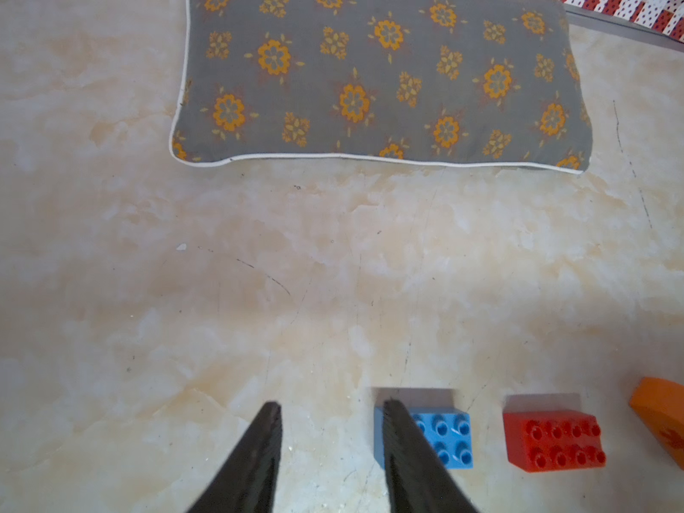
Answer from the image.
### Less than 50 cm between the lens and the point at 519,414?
yes

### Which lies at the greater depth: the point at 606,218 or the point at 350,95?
The point at 606,218, by depth.

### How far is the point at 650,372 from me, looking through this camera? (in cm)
26.6 cm from the camera.

